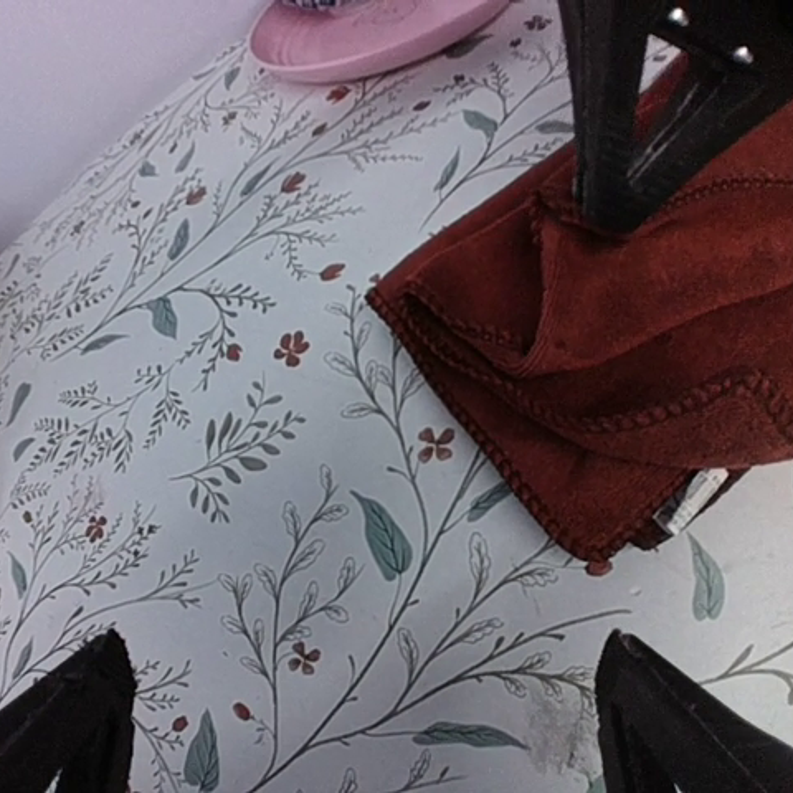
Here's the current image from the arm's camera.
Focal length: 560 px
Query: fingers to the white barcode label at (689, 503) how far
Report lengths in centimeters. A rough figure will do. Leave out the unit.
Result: 10
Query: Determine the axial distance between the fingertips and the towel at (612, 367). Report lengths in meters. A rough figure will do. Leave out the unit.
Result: 0.09
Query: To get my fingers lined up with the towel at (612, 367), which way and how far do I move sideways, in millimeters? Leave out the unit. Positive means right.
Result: 76
